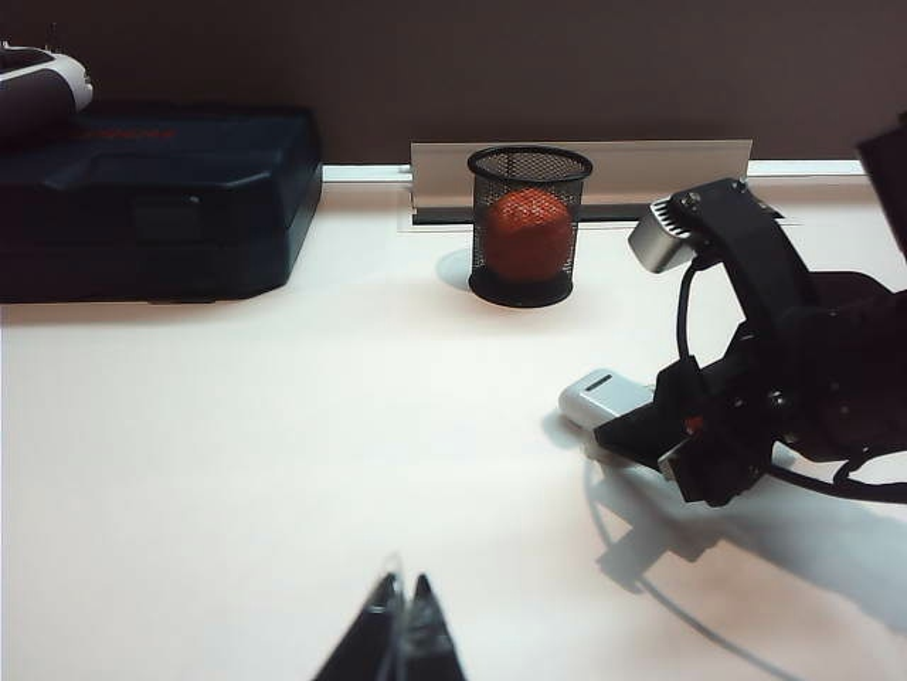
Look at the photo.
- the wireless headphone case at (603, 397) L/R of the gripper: Right
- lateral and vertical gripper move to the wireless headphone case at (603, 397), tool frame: 8.2 centimetres to the right, 11.7 centimetres down
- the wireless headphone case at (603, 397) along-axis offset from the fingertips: 22.8 centimetres
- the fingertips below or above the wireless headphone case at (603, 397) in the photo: Below
